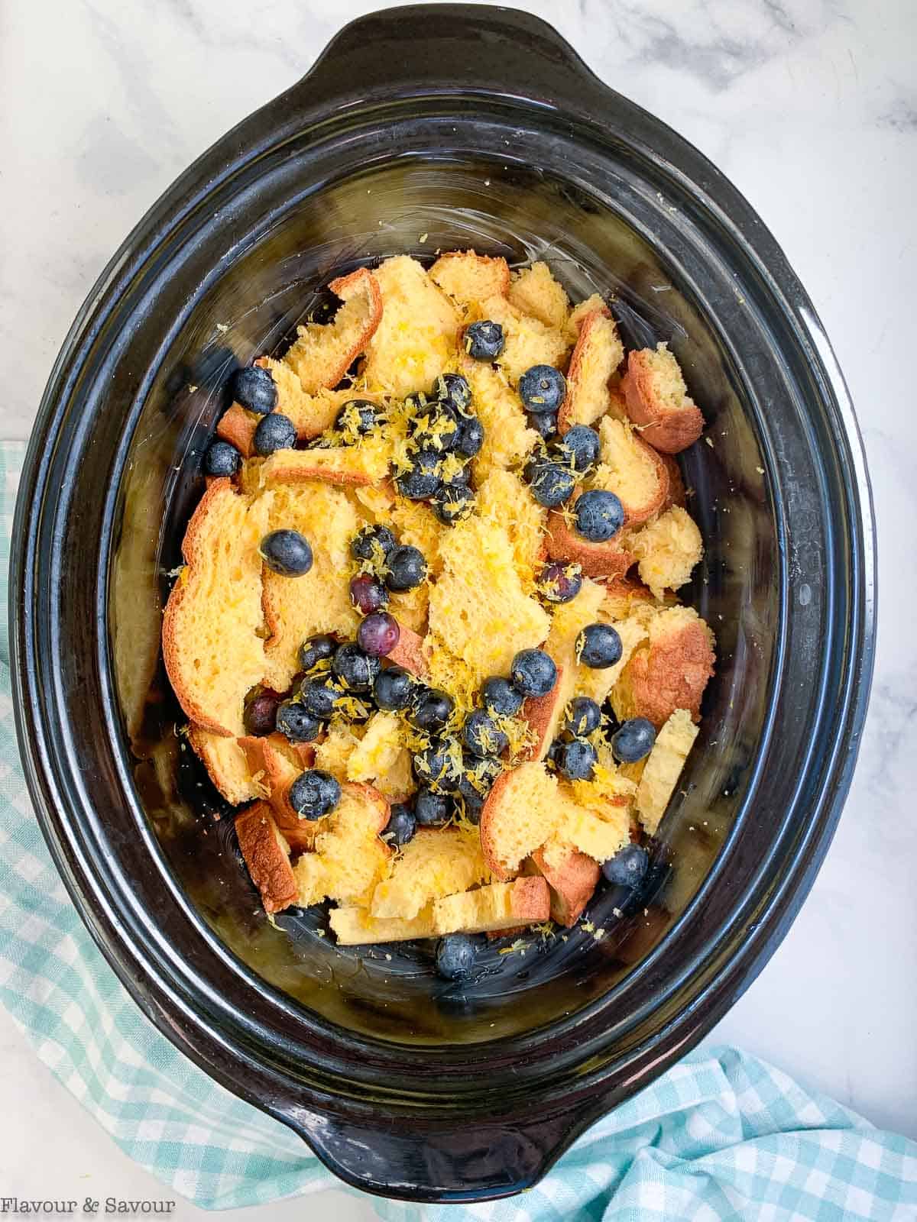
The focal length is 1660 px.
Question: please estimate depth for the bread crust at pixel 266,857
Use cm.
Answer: 52.1 centimetres.

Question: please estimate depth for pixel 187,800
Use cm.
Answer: 51.8 centimetres.

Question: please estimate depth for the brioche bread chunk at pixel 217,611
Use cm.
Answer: 51.5 centimetres.

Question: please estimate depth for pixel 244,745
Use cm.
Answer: 52.2 centimetres.

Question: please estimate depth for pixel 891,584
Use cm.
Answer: 59.9 centimetres.

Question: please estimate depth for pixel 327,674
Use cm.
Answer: 51.5 centimetres.

